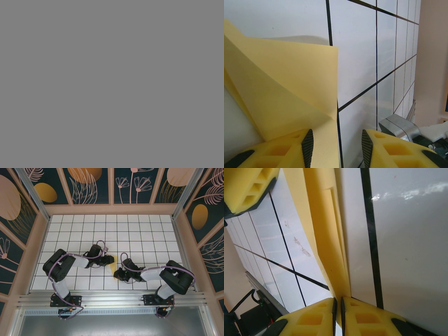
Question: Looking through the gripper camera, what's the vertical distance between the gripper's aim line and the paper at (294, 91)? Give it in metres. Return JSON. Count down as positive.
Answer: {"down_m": -0.029}

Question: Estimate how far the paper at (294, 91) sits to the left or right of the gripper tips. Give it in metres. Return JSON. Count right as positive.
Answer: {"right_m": -0.027}

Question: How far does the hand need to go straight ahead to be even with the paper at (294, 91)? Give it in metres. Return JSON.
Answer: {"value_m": 0.008}

